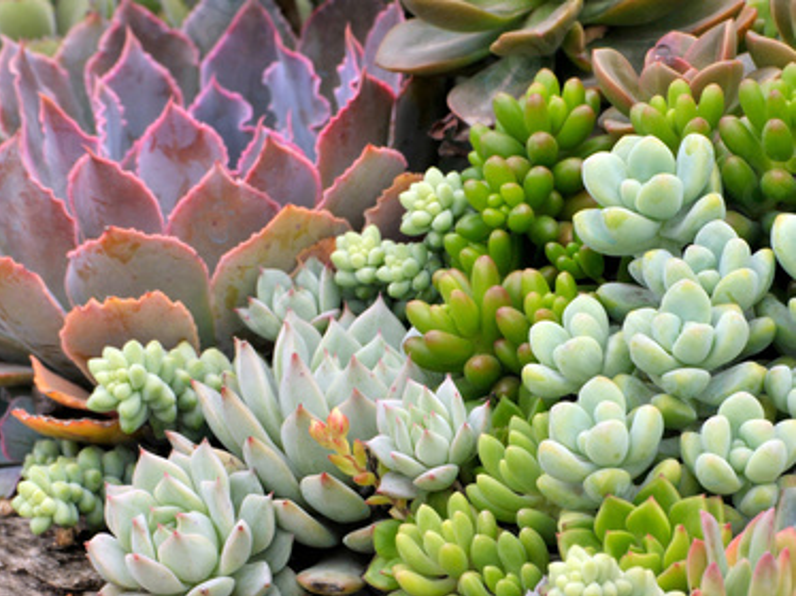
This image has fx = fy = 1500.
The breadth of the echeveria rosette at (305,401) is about 8.0 centimetres.
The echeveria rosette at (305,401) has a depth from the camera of 53.7 centimetres.
